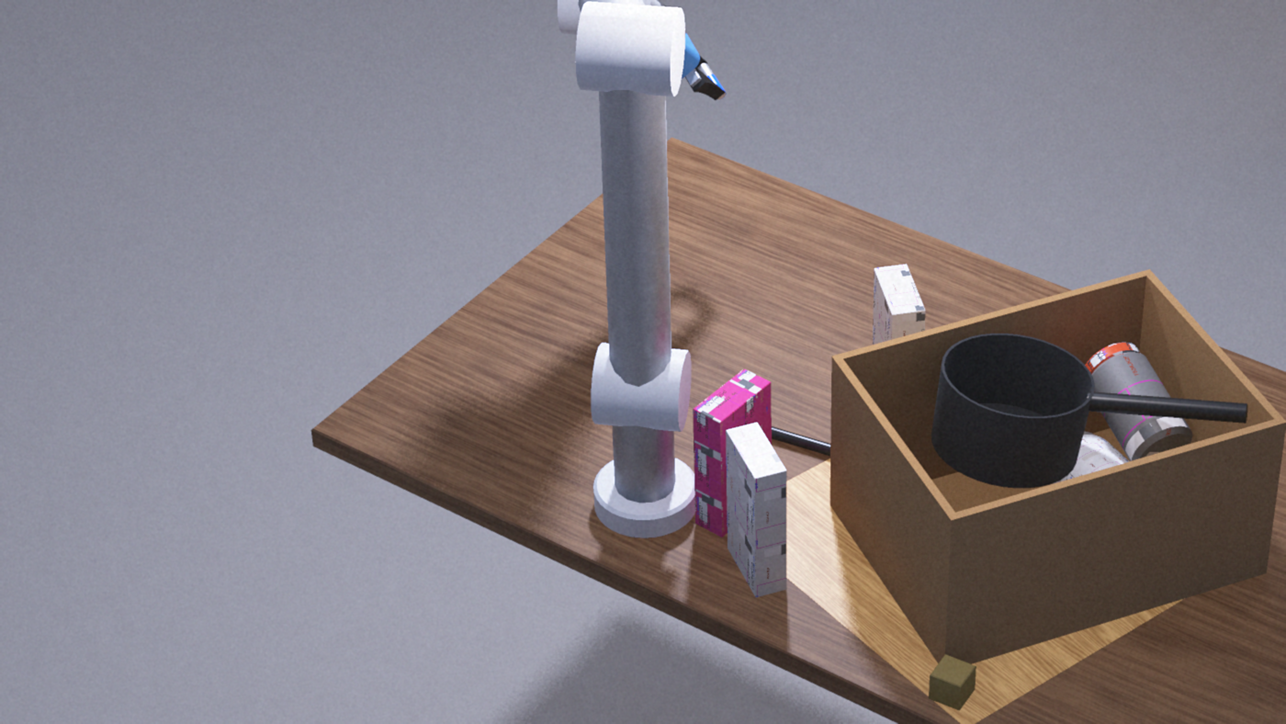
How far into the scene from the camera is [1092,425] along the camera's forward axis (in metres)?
3.571

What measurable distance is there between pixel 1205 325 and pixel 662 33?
2.217 metres

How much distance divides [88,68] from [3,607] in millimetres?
1515

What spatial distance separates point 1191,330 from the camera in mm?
3384

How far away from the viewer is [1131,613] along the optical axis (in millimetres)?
3335

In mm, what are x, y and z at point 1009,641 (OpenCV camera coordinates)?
(399, 304, 3286)

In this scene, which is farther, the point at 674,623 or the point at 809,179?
the point at 809,179

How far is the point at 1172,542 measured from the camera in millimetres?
3292

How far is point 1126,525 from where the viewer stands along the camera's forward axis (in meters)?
3.247

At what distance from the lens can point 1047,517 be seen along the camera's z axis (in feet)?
10.473

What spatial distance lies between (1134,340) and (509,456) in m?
0.746

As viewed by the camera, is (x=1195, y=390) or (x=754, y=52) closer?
(x=1195, y=390)

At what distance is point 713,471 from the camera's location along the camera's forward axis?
3.404 metres

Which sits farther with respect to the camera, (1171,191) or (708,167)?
(1171,191)

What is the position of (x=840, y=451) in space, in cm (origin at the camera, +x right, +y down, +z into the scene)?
(22.4, 10.1, 341.1)

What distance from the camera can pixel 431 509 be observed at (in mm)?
4763

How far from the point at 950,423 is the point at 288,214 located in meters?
2.323
